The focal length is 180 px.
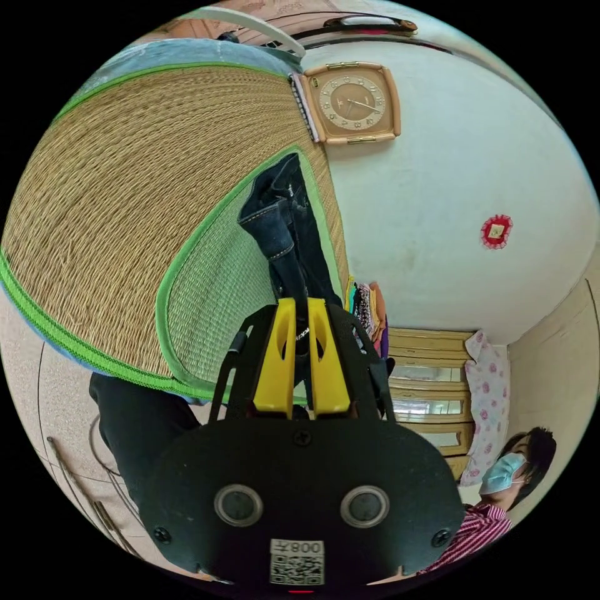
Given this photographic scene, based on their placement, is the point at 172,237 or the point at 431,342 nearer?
the point at 172,237

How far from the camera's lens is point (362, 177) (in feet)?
2.559

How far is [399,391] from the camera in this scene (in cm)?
189.7

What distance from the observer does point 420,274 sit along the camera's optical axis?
1267 mm

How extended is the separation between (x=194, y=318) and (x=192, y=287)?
0.139ft

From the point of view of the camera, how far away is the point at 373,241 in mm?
1149

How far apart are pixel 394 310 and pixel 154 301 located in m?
2.063

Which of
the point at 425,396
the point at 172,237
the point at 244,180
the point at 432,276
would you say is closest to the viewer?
the point at 172,237

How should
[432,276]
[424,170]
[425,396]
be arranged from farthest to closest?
[425,396] > [432,276] > [424,170]

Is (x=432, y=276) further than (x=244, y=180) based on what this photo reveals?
Yes

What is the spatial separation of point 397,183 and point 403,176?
55mm

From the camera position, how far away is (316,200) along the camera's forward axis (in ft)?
2.164

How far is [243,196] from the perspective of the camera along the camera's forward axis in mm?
292

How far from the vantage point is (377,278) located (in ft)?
4.813

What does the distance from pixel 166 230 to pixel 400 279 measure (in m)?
1.598

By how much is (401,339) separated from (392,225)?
63.45 inches

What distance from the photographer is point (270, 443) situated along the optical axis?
4.5cm

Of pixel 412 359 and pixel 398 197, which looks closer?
pixel 398 197

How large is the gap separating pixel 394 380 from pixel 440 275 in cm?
144.2

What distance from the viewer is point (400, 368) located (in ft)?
6.614

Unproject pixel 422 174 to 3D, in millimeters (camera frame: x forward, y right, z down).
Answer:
(635, 617, -688)

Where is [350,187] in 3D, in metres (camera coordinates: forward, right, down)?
(0.853, 0.264, -0.679)

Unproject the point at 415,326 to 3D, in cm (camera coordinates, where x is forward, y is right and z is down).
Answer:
(206.1, 148.0, 27.0)
